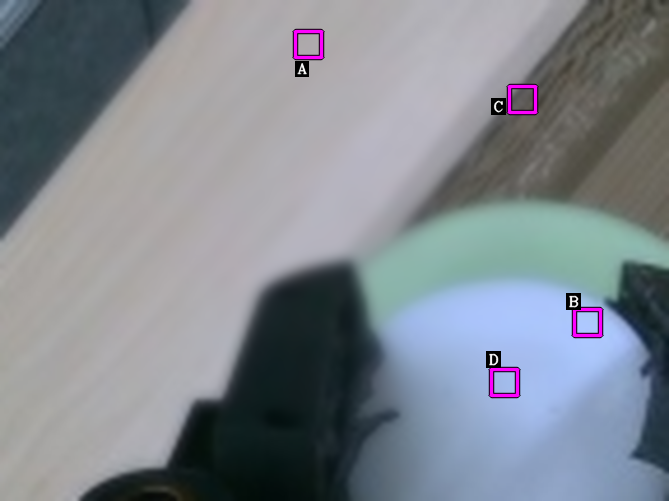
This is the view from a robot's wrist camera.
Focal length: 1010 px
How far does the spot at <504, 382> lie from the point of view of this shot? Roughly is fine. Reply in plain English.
In camera coordinates, the spot at <504, 382> has a depth of 0.10 m.
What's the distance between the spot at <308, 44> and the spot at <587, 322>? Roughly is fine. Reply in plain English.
The distance separating the spot at <308, 44> and the spot at <587, 322> is roughly 0.41 m.
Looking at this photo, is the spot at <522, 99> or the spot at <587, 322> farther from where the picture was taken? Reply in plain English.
From the camera's viewpoint, the farther of the spot at <522, 99> and the spot at <587, 322> is the spot at <522, 99>.
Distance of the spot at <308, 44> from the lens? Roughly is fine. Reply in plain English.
The z-distance from the camera to the spot at <308, 44> is 0.50 m.
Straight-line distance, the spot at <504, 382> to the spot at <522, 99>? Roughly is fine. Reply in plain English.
The 3D distance between the spot at <504, 382> and the spot at <522, 99> comes to 0.31 m.
